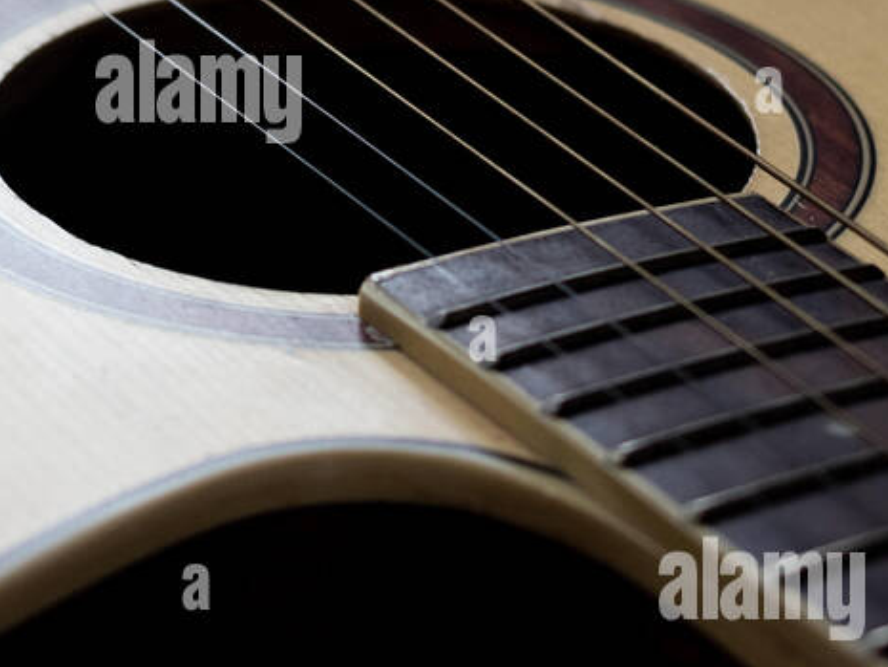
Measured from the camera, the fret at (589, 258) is 45 centimetres away.
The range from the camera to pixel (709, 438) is 42 centimetres.
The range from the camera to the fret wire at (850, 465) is 41 centimetres.
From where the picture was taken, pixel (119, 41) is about 52 centimetres away.
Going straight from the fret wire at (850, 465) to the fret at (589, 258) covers 5 centimetres.
